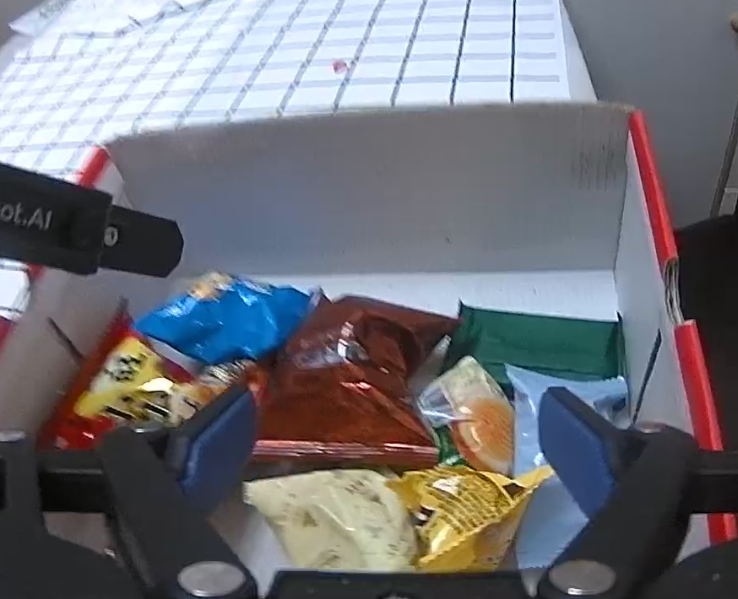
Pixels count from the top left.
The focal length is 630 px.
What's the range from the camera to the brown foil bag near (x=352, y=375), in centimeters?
25.8 cm.
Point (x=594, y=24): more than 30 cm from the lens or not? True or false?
True.
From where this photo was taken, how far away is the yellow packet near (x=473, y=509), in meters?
It's about 0.219 m away.
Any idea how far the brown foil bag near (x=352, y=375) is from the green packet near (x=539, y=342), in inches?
Best guess: 4.0 in.
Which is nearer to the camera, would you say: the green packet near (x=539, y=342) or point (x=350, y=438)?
I'd say point (x=350, y=438).
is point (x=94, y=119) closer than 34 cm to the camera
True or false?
False.
